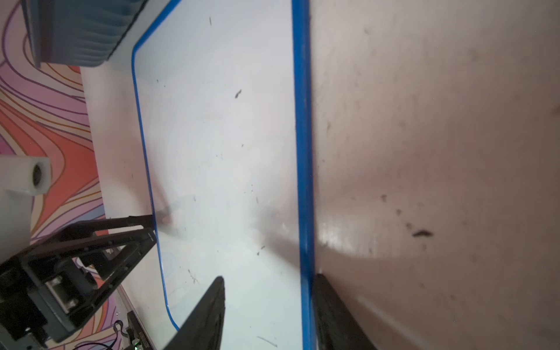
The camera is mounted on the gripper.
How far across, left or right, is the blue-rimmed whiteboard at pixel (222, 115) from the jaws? left: 0.033 m
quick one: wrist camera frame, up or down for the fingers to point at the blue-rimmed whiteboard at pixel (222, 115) up
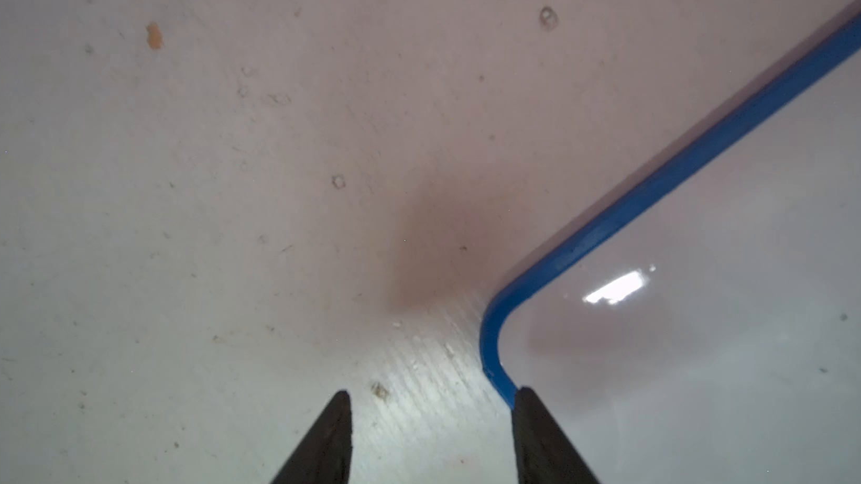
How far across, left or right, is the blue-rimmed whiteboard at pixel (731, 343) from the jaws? right: 0.088 m
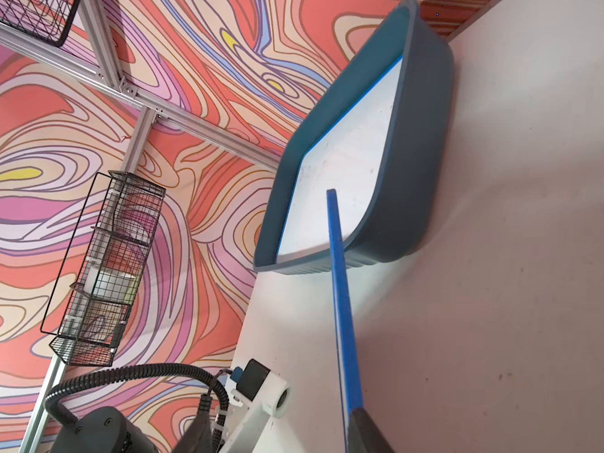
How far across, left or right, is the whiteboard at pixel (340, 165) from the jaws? right: 0.077 m
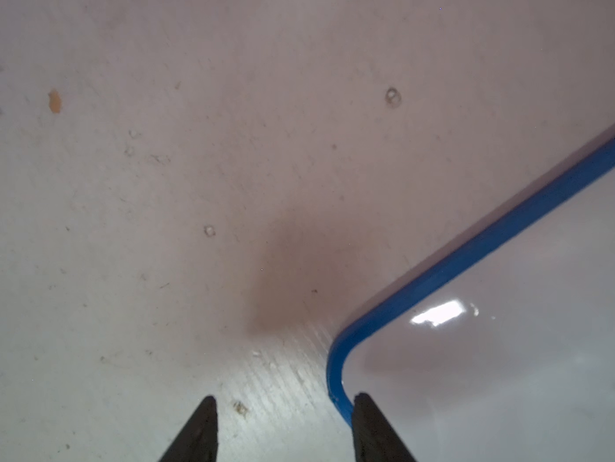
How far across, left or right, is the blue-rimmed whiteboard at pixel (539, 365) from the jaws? right: 0.088 m
